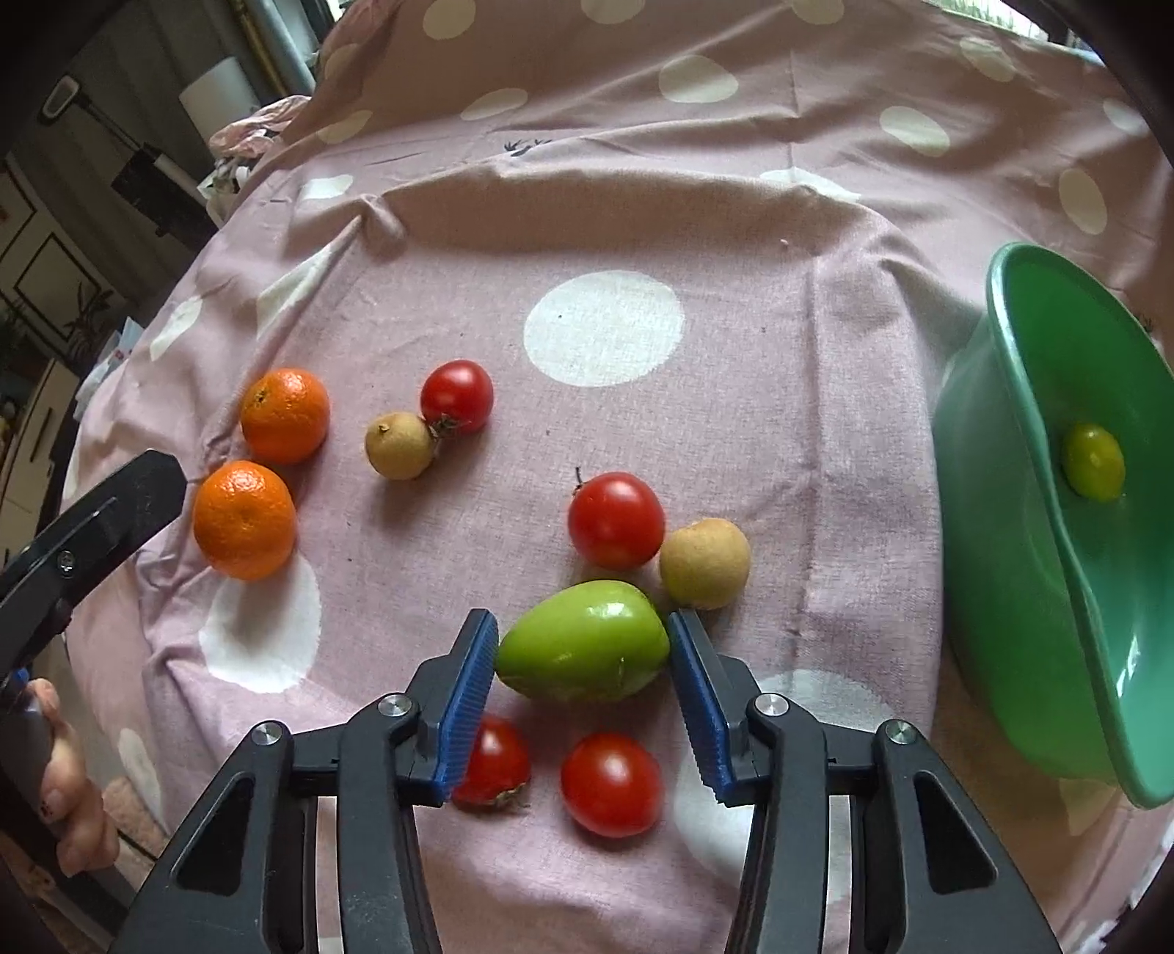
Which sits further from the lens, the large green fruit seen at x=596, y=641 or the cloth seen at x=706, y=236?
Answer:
the cloth
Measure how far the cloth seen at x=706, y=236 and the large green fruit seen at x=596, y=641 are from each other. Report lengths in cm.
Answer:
18.6 cm
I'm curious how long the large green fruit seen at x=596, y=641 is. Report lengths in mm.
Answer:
43 mm
